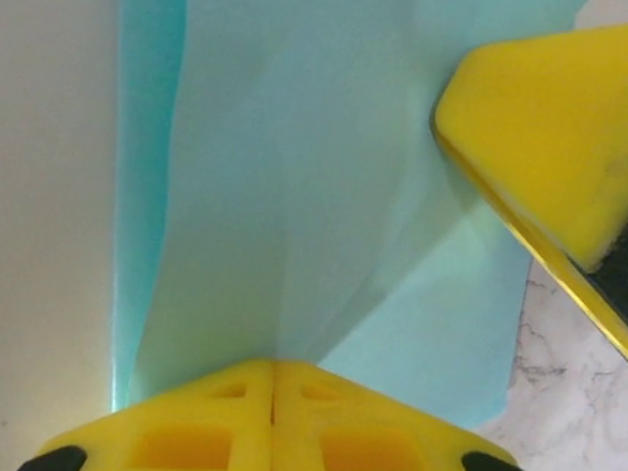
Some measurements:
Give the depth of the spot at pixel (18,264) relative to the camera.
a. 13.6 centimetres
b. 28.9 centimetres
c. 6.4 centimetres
c. 6.4 centimetres
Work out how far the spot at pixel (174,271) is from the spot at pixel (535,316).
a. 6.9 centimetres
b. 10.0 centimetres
b. 10.0 centimetres
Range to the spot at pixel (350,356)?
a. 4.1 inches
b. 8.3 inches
a. 4.1 inches
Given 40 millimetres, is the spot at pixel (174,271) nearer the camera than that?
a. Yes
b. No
b. No
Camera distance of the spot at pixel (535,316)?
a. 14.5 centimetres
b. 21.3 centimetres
a. 14.5 centimetres
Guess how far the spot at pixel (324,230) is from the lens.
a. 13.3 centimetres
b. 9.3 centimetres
b. 9.3 centimetres
